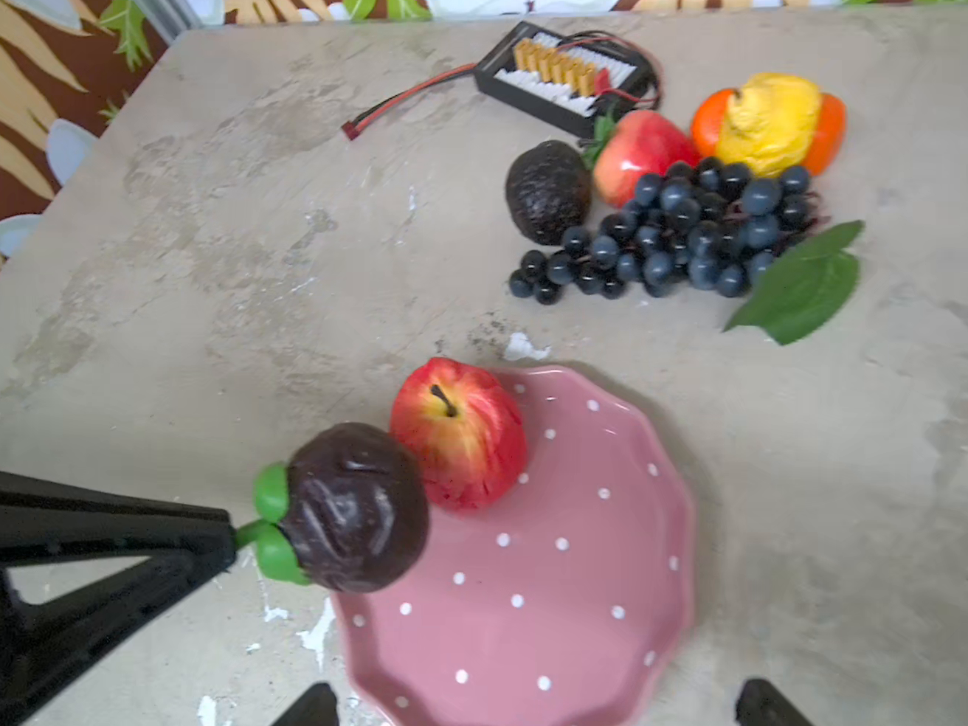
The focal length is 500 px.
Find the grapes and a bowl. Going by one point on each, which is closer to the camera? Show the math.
Grapes: at (678, 226), depth ≈ 27.9 cm
Bowl: at (555, 639), depth ≈ 25.2 cm
Depths: 25.2 < 27.9
Closer: bowl
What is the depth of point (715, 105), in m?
0.326
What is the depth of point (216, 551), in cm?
16.9
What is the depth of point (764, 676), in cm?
23.5
